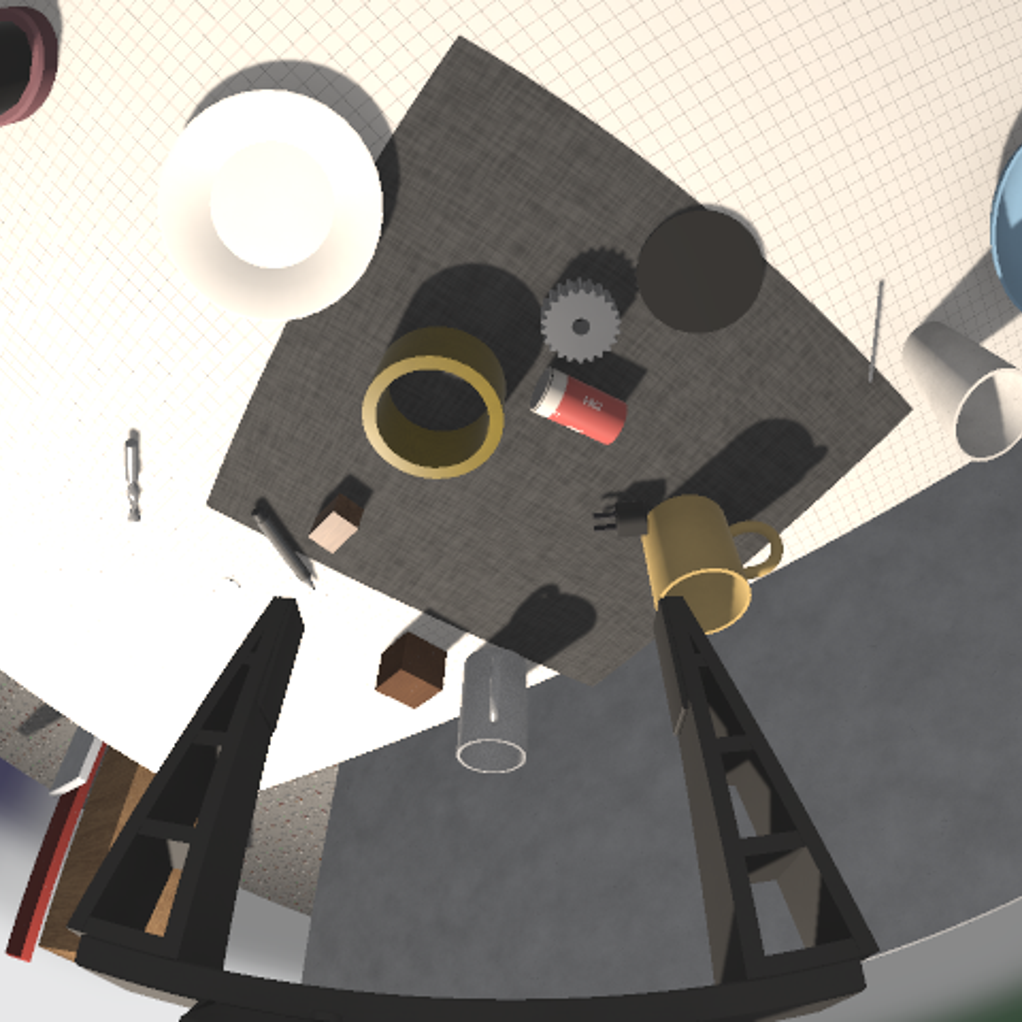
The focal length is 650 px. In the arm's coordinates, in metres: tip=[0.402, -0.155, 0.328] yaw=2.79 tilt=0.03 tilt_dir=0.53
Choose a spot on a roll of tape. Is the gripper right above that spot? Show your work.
Roll of tape: at (433, 443)
Going straight down, the gripper lands at: (508, 243)
Error right in the image ≈ -0.055 m
Error up in the image ≈ -0.143 m
Image right, in the arm's axes = (cos(yaw), sin(yaw)) = (cos(2.79), sin(2.79)) = (-0.939, 0.344)
Image up, in the arm's axes = (-sin(yaw), cos(yaw)) = (-0.344, -0.939)
Move = error right × image right + error up × image up = -0.055 × (-0.939, 0.344) + (-0.143) × (-0.344, -0.939) = (0.101, 0.115) m
Target = tip + move = (0.402, -0.155) + (0.101, 0.115) = (0.503, -0.040) m
Distance to move = √(0.101² + 0.115²) = 0.153 m
Lined up (within 0.02 m)? 0.153 ≥ 0.02, so no
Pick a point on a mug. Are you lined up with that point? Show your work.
Mug: at (703, 546)
Going straight down, the gripper lands at: (508, 243)
Error right in the image ≈ 0.144 m
Error up in the image ≈ -0.202 m
Image right, in the arm's axes = (cos(yaw), sin(yaw)) = (cos(2.79), sin(2.79)) = (-0.939, 0.344)
Image up, in the arm's axes = (-sin(yaw), cos(yaw)) = (-0.344, -0.939)
Move = error right × image right + error up × image up = 0.144 × (-0.939, 0.344) + (-0.202) × (-0.344, -0.939) = (-0.066, 0.239) m
Target = tip + move = (0.402, -0.155) + (-0.066, 0.239) = (0.336, 0.084) m
Distance to move = √((-0.066)² + 0.239²) = 0.248 m
Lined up (within 0.02 m)? 0.248 ≥ 0.02, so no
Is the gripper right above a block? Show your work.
Block: at (337, 522)
Going straight down, the gripper lands at: (508, 243)
Error right in the image ≈ -0.138 m
Error up in the image ≈ -0.213 m
Image right, in the arm's axes = (cos(yaw), sin(yaw)) = (cos(2.79), sin(2.79)) = (-0.939, 0.344)
Image up, in the arm's axes = (-sin(yaw), cos(yaw)) = (-0.344, -0.939)
Move = error right × image right + error up × image up = -0.138 × (-0.939, 0.344) + (-0.213) × (-0.344, -0.939) = (0.203, 0.153) m
Target = tip + move = (0.402, -0.155) + (0.203, 0.153) = (0.605, -0.002) m
Distance to move = √(0.203² + 0.153²) = 0.254 m
Lined up (within 0.02 m)? 0.254 ≥ 0.02, so no
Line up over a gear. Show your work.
Gear: at (582, 333)
Going straight down, the gripper lands at: (508, 243)
Error right in the image ≈ 0.049 m
Error up in the image ≈ -0.055 m
Image right, in the arm's axes = (cos(yaw), sin(yaw)) = (cos(2.79), sin(2.79)) = (-0.939, 0.344)
Image up, in the arm's axes = (-sin(yaw), cos(yaw)) = (-0.344, -0.939)
Move = error right × image right + error up × image up = 0.049 × (-0.939, 0.344) + (-0.055) × (-0.344, -0.939) = (-0.027, 0.069) m
Target = tip + move = (0.402, -0.155) + (-0.027, 0.069) = (0.375, -0.086) m
Distance to move = √((-0.027)² + 0.069²) = 0.074 m
Lined up already (within 0.02 m)? 0.074 ≥ 0.02, so no
